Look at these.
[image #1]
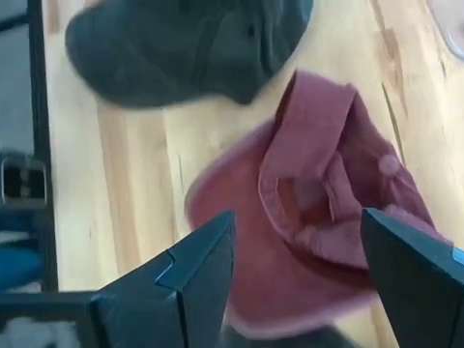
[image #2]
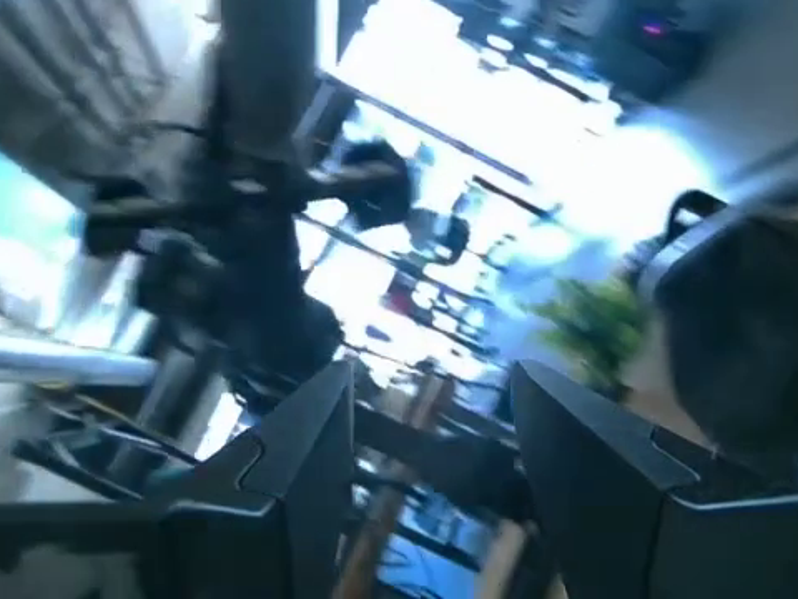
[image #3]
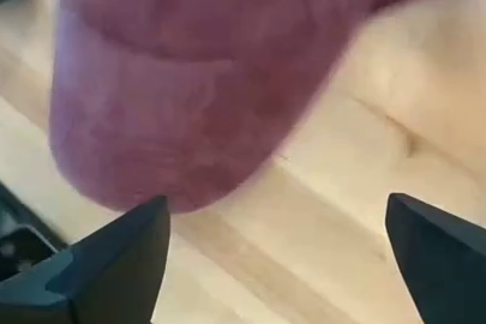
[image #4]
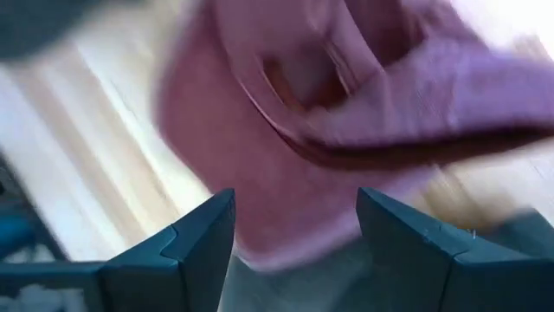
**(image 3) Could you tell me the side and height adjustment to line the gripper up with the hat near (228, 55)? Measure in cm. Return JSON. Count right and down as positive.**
{"right_cm": -2.0, "down_cm": -3.5}

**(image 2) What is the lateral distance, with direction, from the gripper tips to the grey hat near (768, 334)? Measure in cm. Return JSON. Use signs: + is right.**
{"right_cm": 23.4}

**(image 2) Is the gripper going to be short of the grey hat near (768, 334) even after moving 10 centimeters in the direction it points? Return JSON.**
{"answer": true}

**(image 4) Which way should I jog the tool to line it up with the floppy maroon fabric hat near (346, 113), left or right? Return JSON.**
{"answer": "right"}

